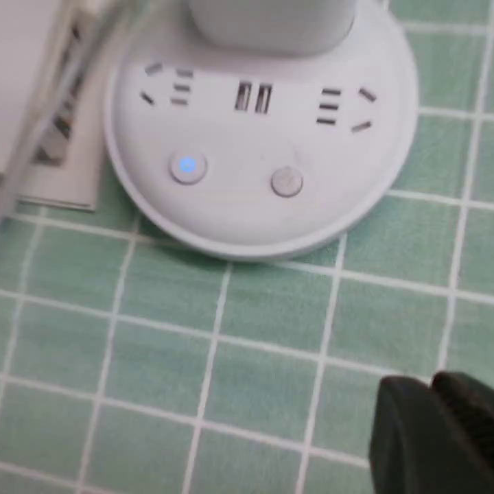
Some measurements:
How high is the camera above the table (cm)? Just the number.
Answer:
28.3
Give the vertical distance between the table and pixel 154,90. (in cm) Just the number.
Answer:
3.0
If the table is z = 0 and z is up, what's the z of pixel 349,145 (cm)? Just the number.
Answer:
3.0
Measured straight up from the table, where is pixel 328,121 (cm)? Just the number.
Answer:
3.0
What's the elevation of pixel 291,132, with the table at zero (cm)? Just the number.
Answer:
3.0
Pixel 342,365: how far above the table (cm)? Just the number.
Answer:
0.0
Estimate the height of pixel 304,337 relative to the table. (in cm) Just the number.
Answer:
0.0
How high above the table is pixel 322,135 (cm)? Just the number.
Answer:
3.0
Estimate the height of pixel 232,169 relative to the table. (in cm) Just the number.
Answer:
3.1
